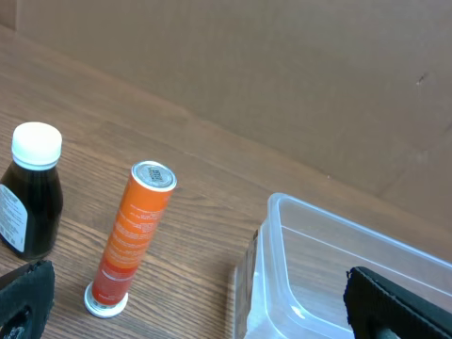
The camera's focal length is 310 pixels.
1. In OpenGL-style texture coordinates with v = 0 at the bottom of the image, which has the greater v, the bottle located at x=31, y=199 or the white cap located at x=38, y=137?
the white cap
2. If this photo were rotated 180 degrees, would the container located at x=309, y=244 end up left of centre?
yes
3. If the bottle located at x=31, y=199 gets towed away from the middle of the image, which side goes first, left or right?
left
